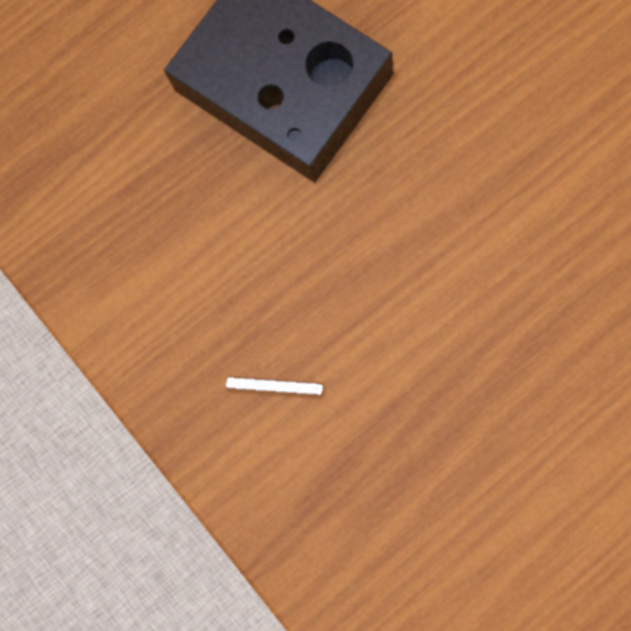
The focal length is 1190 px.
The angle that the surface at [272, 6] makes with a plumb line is 90 degrees.
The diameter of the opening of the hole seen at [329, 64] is 2.2 cm.
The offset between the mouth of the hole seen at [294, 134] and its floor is 0.4 cm.
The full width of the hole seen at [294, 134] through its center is 0.6 cm.
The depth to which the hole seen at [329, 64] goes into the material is 2.0 cm.
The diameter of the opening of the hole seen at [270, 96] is 1.2 cm.
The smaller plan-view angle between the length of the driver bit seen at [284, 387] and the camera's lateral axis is 5 degrees.
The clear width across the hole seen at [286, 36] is 0.8 cm.
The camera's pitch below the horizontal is 78 degrees.
